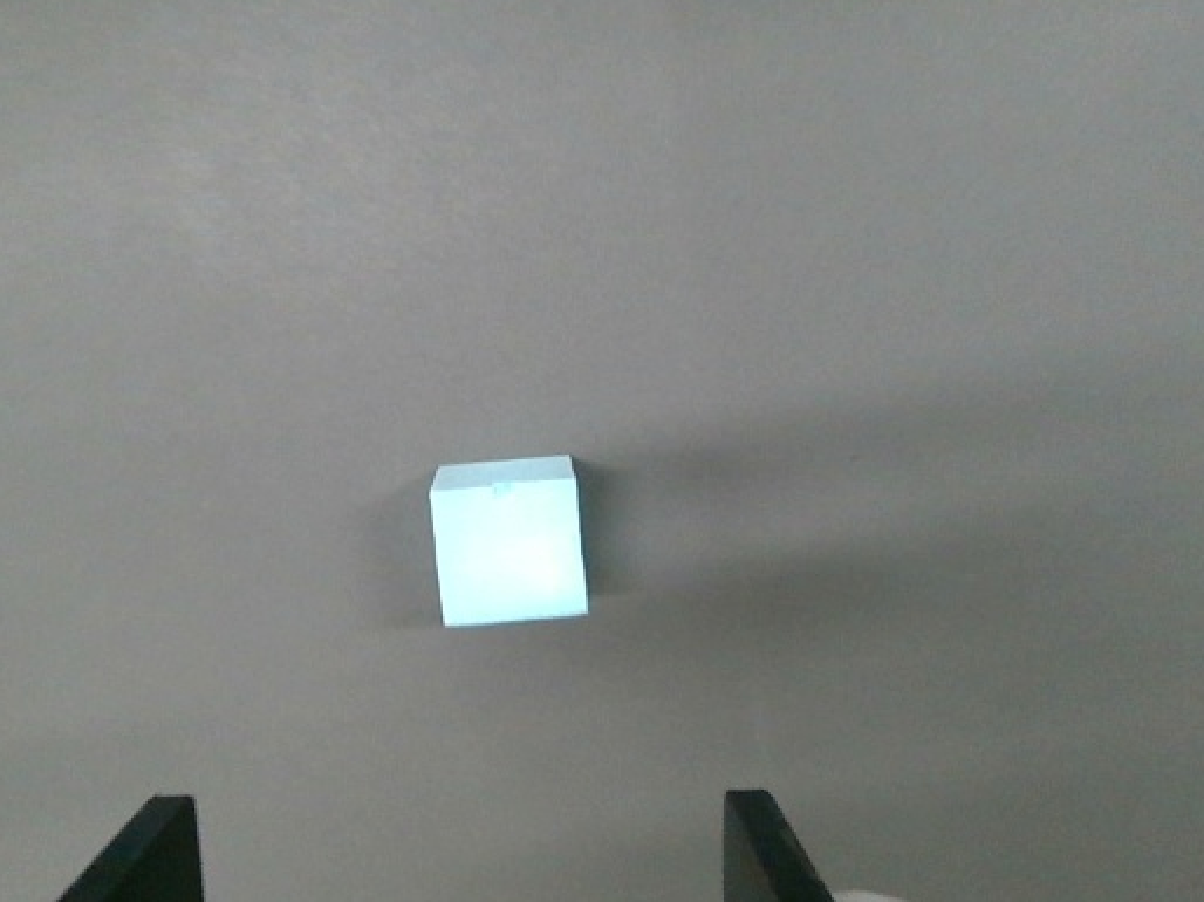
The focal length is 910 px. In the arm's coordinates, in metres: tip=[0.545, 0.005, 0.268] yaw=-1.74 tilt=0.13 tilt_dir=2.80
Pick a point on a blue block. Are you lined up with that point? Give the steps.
Blue block: at (507, 533)
Where the gripper would land: (508, 552)
Offset right in the picture ≈ 0.000 m
Offset up in the picture ≈ 0.007 m
Picture right, in the arm's axes = (cos(yaw), sin(yaw)) = (cos(-1.74), sin(-1.74)) = (-0.168, -0.986)
Picture up, in the arm's axes = (-sin(yaw), cos(yaw)) = (0.986, -0.168)
Move = offset right × picture right + offset up × picture up = 0.000 × (-0.168, -0.986) + 0.007 × (0.986, -0.168) = (0.007, -0.001) m
Goal = tip + move = (0.545, 0.005) + (0.007, -0.001) = (0.552, 0.004) m
Length of the move = √(0.007² + (-0.001)²) = 0.007 m
Lined up (within 0.02 m)? 0.007 < 0.02, so yes
